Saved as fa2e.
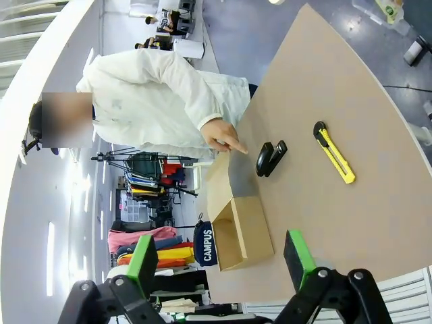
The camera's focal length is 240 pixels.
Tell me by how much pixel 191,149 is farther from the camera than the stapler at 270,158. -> 0.425 m
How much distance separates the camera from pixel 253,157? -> 0.756 m
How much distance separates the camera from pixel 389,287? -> 0.387 m
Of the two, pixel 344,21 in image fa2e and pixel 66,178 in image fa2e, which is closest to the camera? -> Pixel 344,21 in image fa2e
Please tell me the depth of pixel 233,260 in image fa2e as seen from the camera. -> 0.823 m
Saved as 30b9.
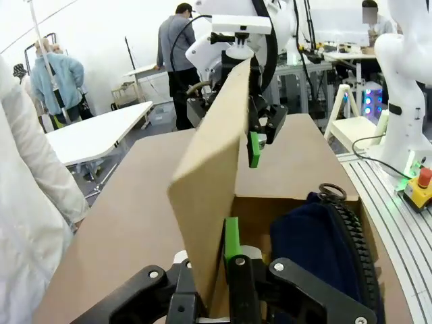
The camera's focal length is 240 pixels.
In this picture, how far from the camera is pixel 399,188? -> 0.546 m
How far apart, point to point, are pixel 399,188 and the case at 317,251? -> 0.496 m
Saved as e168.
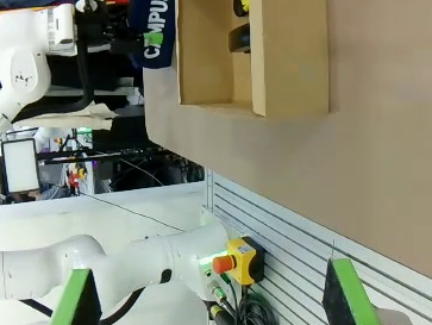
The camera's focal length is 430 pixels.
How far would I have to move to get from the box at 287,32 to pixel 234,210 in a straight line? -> 0.627 m
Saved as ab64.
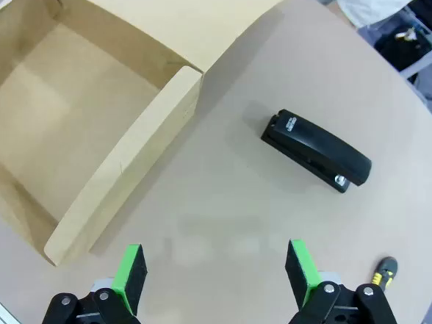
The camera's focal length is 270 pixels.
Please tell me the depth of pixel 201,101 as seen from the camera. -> 0.280 m
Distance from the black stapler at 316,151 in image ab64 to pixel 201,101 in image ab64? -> 0.129 m
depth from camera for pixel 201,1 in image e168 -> 0.612 m
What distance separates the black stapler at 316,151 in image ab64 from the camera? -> 0.244 m
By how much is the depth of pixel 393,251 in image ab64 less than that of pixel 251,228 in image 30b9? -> 0.092 m
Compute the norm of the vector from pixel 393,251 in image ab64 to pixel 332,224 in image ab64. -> 0.116 m
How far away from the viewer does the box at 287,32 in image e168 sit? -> 0.416 m
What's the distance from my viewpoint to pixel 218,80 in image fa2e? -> 0.925 m
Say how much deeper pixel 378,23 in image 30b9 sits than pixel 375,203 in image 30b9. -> 1.382 m
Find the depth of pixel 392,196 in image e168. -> 0.388 m
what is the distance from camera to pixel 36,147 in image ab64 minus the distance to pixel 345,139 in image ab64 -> -0.061 m
